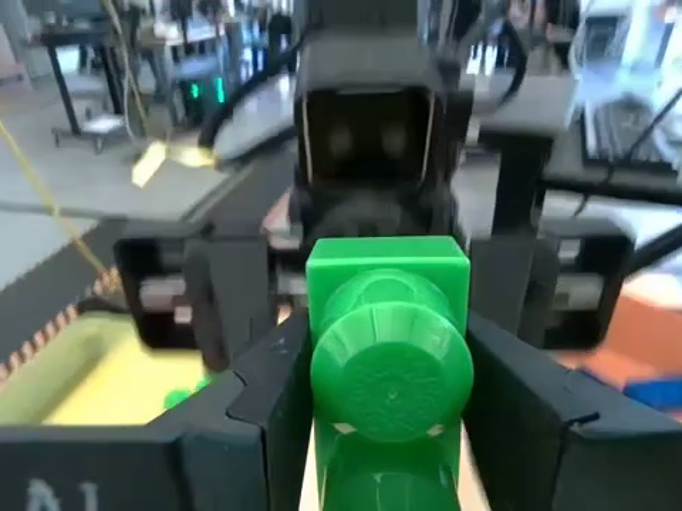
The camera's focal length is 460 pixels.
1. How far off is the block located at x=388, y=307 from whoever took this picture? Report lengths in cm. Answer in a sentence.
The block located at x=388, y=307 has a depth from the camera of 7.9 centimetres.
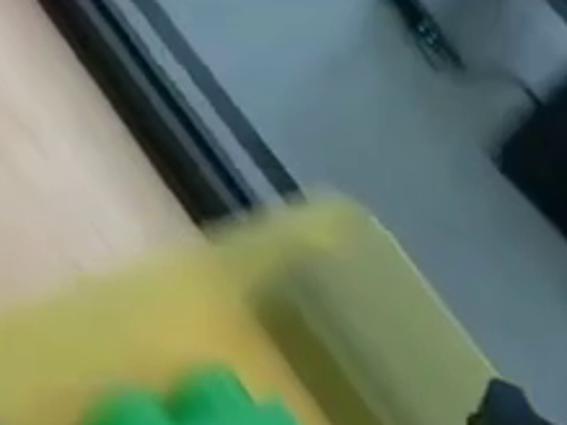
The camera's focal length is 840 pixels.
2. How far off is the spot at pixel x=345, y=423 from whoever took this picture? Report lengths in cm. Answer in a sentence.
The spot at pixel x=345, y=423 has a depth from the camera of 29.9 centimetres.
